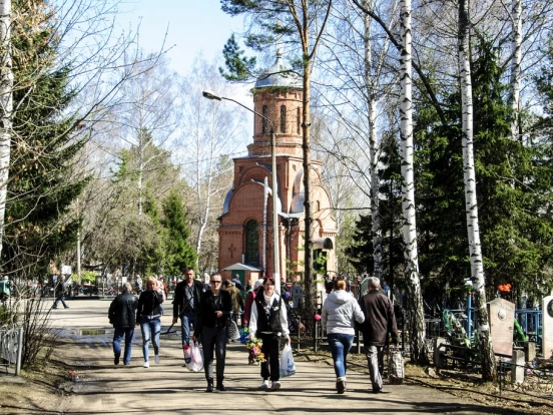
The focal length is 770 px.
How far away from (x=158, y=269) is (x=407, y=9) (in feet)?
152

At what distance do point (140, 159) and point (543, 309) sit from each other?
132ft

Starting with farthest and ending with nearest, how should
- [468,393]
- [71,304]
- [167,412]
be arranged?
[71,304] > [468,393] > [167,412]

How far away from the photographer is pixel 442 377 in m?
13.0

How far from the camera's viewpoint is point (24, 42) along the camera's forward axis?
44.1ft

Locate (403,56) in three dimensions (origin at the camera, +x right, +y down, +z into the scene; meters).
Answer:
(2.33, -2.78, 14.07)

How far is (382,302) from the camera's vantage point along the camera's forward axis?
38.5ft

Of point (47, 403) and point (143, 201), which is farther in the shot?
point (143, 201)

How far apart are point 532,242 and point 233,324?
331 inches

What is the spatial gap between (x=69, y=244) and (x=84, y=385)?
6.13m

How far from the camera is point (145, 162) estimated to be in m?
51.4

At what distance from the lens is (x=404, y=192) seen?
45.8 feet

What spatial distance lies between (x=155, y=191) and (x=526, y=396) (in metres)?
59.3

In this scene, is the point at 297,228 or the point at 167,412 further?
the point at 297,228

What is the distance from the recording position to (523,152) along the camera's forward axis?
65.0 feet

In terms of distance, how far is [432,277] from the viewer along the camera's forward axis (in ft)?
71.1

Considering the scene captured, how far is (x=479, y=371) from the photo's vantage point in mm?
13363

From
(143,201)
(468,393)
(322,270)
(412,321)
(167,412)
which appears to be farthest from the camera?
(143,201)

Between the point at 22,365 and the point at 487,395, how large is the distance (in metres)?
7.59

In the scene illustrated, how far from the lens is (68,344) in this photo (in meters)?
19.4

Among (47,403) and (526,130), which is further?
(526,130)

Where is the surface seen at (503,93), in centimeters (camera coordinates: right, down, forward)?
(641, -321, 2156)

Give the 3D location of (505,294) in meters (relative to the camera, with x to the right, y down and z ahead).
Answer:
(5.90, 2.23, 19.69)
